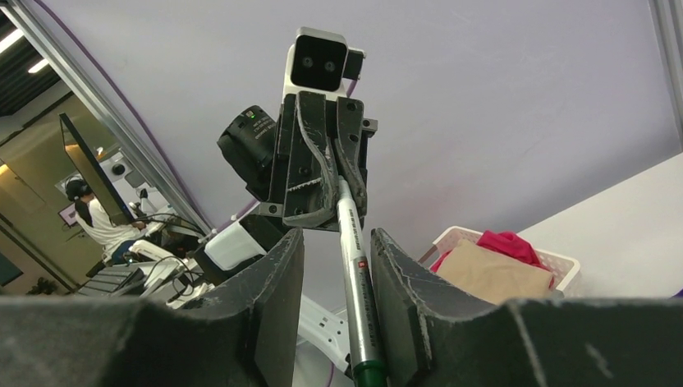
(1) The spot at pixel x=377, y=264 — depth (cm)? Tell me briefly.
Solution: About 11.8 centimetres.
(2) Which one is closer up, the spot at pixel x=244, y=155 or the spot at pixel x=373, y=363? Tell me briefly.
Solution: It's the spot at pixel x=373, y=363.
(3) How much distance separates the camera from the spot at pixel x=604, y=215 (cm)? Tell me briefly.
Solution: About 69.8 centimetres from the camera.
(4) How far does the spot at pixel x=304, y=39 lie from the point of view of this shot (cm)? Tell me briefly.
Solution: Depth: 26.8 centimetres.
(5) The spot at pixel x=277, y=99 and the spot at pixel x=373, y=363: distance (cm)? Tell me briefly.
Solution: My estimate is 67.7 centimetres.
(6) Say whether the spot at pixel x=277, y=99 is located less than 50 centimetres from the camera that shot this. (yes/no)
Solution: No
